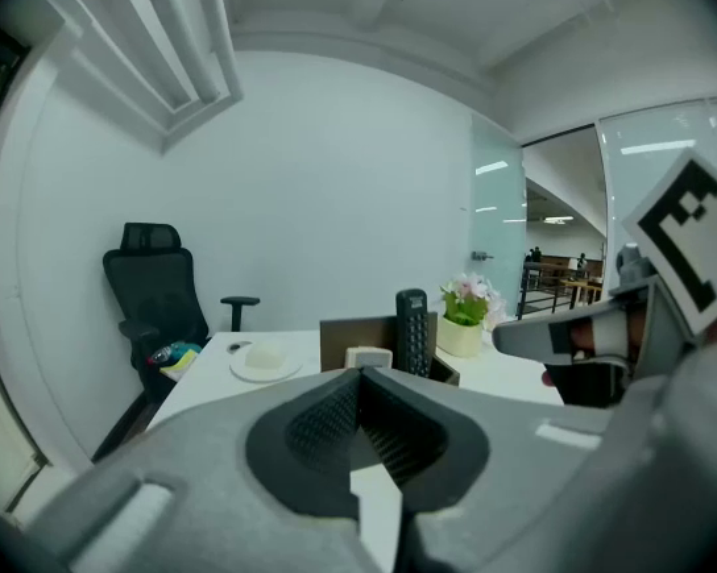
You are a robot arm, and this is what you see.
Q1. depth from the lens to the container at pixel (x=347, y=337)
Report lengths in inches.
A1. about 8.7 in

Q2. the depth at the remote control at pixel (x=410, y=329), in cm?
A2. about 21.3 cm

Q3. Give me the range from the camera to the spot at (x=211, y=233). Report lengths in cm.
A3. about 103.4 cm

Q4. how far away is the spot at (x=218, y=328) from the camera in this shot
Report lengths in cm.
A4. about 114.3 cm

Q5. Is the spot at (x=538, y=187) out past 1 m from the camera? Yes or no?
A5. yes

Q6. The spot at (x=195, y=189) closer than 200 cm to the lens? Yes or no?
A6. yes

